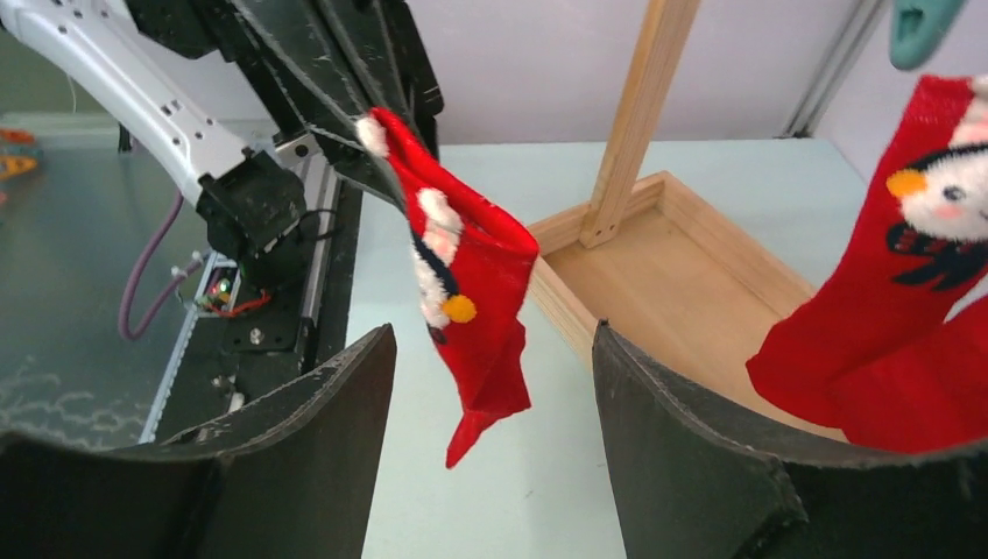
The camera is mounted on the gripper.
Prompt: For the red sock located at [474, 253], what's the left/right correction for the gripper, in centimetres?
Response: Looks like 0.5 cm to the left.

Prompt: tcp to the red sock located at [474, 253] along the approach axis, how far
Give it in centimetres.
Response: 2.2 cm ahead.

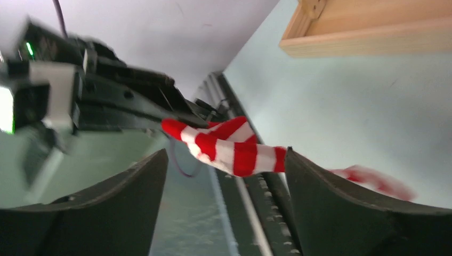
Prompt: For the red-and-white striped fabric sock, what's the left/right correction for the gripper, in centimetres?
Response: Looks like 0.2 cm to the left.

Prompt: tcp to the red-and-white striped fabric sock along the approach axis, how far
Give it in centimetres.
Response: 2.5 cm ahead.

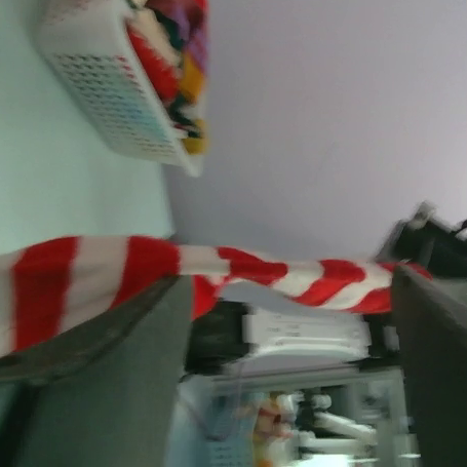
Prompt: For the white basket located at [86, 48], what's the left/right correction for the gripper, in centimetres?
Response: Looks like 20.0 cm to the left.

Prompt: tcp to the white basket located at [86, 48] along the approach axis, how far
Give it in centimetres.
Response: 31.8 cm ahead.

